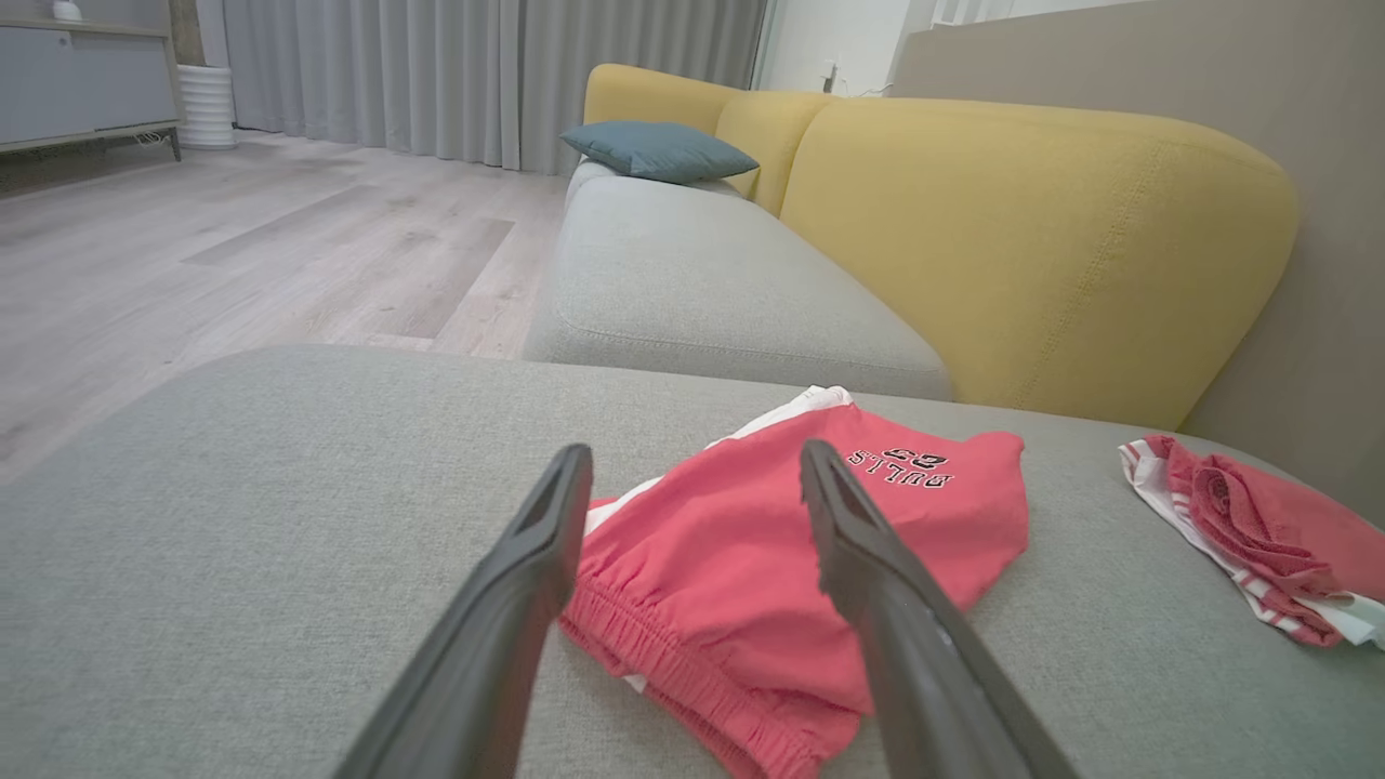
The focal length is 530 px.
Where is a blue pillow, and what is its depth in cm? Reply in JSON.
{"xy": [671, 153], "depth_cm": 158.1}
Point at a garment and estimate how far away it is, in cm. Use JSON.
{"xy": [699, 612], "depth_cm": 18.7}
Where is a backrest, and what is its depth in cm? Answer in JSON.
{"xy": [1069, 236], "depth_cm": 60.9}
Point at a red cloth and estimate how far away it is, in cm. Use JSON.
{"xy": [1271, 523], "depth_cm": 31.7}
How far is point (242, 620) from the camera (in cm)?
19.9
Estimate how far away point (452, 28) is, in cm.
293.9
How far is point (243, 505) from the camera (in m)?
0.25
